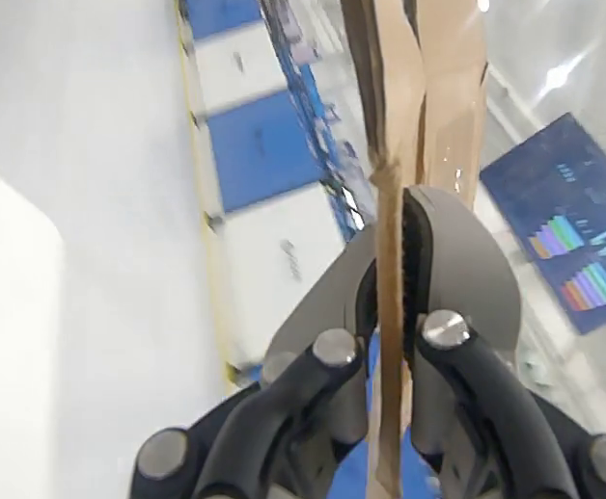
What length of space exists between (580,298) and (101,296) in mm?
3736

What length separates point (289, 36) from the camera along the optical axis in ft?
17.162

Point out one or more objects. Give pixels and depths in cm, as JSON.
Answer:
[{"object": "blue wall screen", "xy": [587, 224], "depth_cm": 388.5}]

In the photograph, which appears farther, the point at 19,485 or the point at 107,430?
the point at 107,430

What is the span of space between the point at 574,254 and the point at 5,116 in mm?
4203

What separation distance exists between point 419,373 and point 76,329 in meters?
2.345

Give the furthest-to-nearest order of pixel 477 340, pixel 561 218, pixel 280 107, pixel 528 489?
pixel 280 107 → pixel 561 218 → pixel 477 340 → pixel 528 489

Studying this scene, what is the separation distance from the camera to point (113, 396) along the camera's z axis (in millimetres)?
2268

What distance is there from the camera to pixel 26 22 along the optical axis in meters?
2.598

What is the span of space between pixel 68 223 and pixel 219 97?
110.90 inches

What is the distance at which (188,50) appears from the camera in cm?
520.8

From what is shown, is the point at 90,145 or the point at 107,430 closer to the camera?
the point at 107,430

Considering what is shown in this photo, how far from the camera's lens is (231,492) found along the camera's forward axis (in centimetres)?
6.7

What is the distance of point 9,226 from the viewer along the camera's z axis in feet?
2.760

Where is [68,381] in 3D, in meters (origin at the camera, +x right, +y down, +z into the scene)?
(-0.913, 0.529, 2.008)

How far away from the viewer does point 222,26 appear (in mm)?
5162

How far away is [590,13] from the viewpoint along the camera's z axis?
4.122 metres

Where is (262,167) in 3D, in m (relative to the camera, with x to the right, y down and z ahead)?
(-0.312, -0.757, 4.393)
